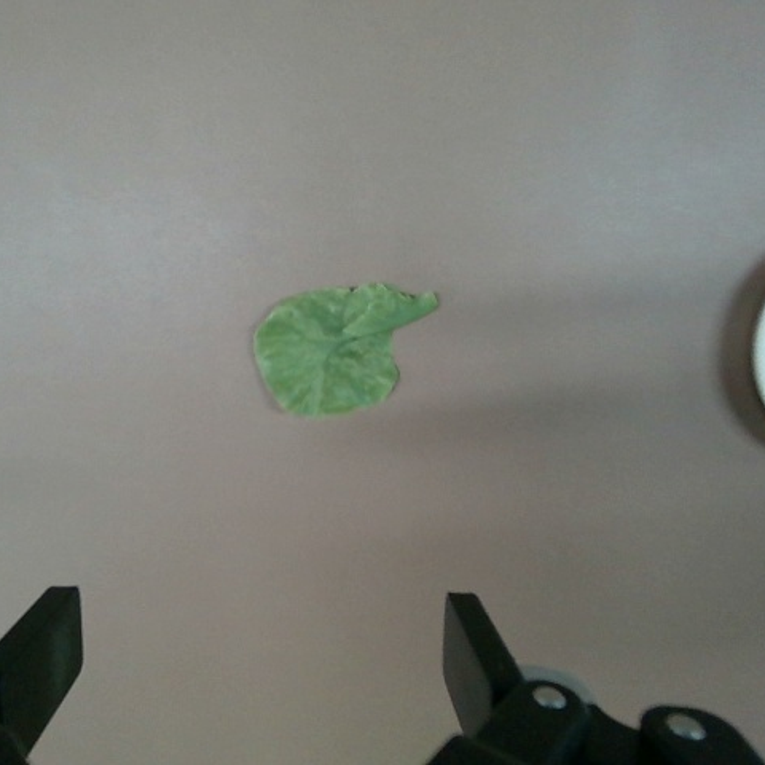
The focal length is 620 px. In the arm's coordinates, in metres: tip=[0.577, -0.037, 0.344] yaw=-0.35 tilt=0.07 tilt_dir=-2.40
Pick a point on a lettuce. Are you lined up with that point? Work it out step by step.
Lettuce: at (330, 354)
Going straight down, the gripper lands at: (303, 402)
Offset right in the picture ≈ 0.023 m
Offset up in the picture ≈ 0.040 m
Picture right, in the arm's axes = (cos(yaw), sin(yaw)) = (cos(-0.35), sin(-0.35)) = (0.939, -0.343)
Picture up, in the arm's axes = (-sin(yaw), cos(yaw)) = (0.343, 0.939)
Move = offset right × picture right + offset up × picture up = 0.023 × (0.939, -0.343) + 0.040 × (0.343, 0.939) = (0.035, 0.030) m
New position = tip + move = (0.577, -0.037) + (0.035, 0.030) = (0.612, -0.007) m
Distance to move = √(0.035² + 0.030²) = 0.046 m
Lined up (within 0.02 m)? 0.046 ≥ 0.02, so no
